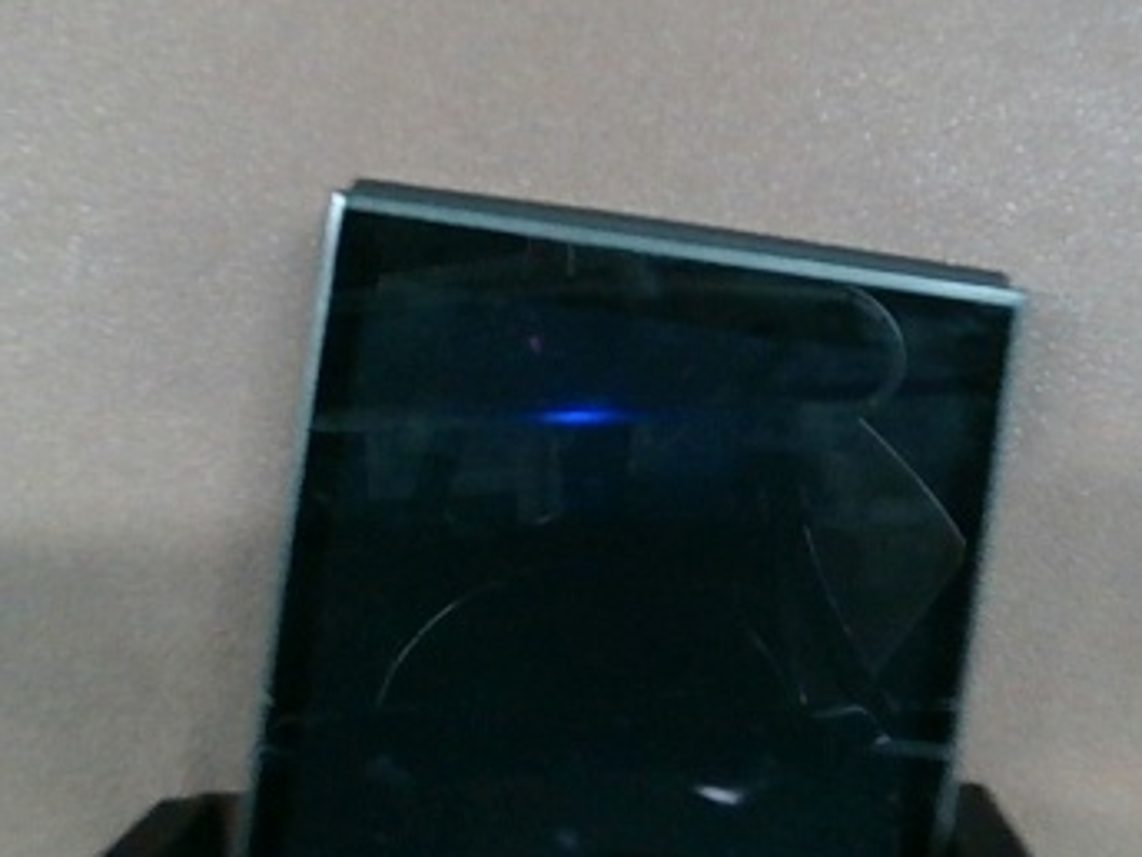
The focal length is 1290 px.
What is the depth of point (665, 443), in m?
0.13
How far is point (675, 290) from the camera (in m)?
0.13
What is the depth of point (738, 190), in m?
0.14
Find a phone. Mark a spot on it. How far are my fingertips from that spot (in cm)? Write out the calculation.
Where the fingertips would meet: at (574, 812), depth ~ 16.4 cm
Phone: at (602, 768), depth ~ 12.9 cm
Ahead = object depth - fingertip depth = 12.9 - 16.4 = -3.5 cm
Right of the fingertips ~ 0.5 cm
Down from the fingertips ~ -1.7 cm
Straight-line distance = sqrt(ahead**2 + right**2 + down**2) = sqrt((-3.5)**2 + 0.5**2 + (-1.7)**2) = 3.9 cm
